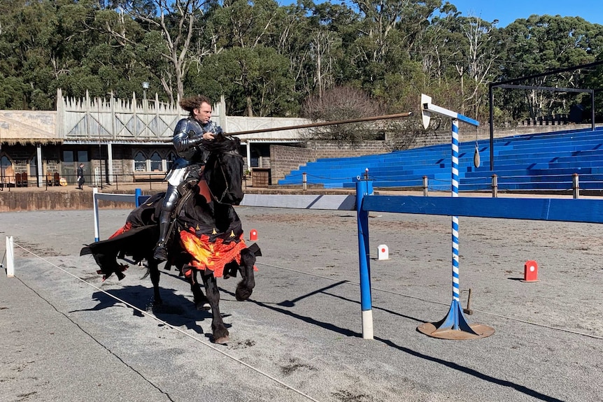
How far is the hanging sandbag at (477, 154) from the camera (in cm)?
816.4
